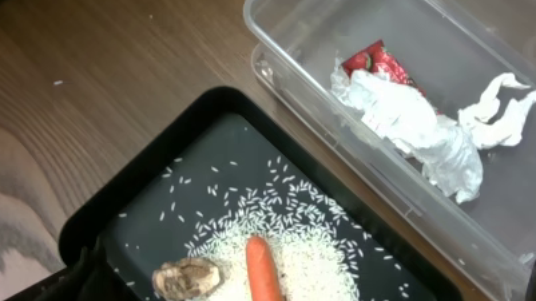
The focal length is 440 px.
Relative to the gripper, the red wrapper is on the right.
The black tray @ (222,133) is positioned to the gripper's left.
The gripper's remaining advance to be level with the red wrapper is three hundred nine millimetres.
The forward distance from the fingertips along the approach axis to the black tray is two hundred seventy-eight millimetres.
